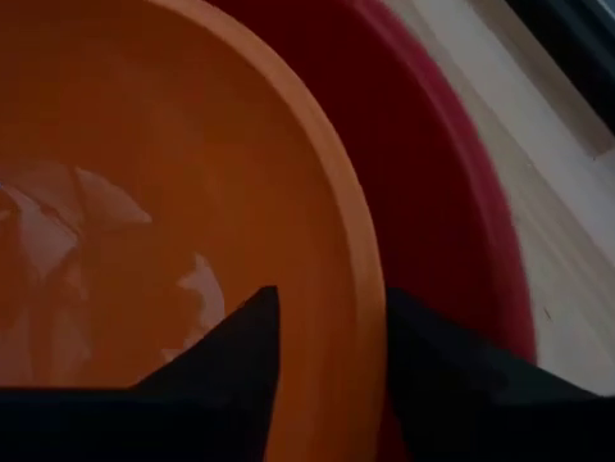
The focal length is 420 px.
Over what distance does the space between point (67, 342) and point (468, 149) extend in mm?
163

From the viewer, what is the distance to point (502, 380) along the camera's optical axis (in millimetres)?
62

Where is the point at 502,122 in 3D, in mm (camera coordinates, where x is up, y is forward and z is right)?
(54, 209, 96)

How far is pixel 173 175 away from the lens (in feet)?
0.54

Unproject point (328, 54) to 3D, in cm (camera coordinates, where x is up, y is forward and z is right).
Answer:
(4.8, 11.3, 0.6)

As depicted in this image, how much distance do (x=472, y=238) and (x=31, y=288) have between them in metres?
0.17

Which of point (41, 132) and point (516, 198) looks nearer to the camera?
point (41, 132)

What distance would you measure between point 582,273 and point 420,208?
13.0 cm

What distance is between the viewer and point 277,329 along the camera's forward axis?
9.0cm

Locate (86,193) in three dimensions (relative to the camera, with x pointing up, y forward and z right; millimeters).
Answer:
(16, 168, -92)

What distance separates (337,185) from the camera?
0.350 feet

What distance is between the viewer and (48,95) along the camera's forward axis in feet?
0.50

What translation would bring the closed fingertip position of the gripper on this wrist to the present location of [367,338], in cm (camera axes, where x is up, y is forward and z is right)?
(-0.6, -1.2, 0.9)

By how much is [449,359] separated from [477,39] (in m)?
0.20

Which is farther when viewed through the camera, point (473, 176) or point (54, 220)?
point (54, 220)

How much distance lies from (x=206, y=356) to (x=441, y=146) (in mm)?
70

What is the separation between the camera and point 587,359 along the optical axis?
0.18 m

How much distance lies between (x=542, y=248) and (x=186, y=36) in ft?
0.57

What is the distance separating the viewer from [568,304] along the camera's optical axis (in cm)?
18.7

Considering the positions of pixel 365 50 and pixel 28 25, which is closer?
pixel 365 50

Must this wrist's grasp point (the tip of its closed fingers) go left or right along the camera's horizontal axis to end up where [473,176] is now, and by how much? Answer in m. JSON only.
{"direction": "right", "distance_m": 0.032}

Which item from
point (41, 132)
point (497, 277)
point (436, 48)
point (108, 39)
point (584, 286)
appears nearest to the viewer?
point (497, 277)

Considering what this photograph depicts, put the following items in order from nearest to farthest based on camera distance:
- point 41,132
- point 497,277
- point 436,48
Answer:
point 497,277 → point 41,132 → point 436,48

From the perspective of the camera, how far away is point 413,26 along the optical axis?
225 mm

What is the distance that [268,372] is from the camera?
8.3 centimetres

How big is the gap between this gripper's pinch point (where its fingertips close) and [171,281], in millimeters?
85

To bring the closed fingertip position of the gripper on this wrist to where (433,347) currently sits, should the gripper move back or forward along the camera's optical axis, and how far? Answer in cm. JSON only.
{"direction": "back", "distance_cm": 3.6}
